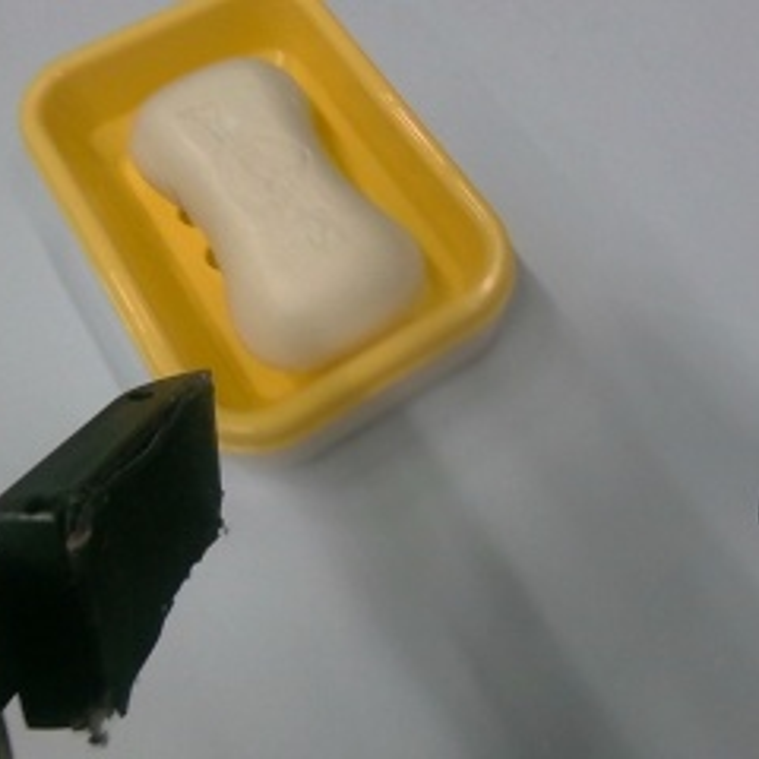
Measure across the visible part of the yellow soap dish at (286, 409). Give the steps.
Actual size ≈ 9.0 cm
Edges: (114, 299), (409, 115)
Apparent size = √((409 - 114)² + (299 - 115)²) = 348 px
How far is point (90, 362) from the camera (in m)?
0.199
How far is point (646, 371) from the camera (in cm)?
20.2
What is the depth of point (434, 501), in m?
0.188
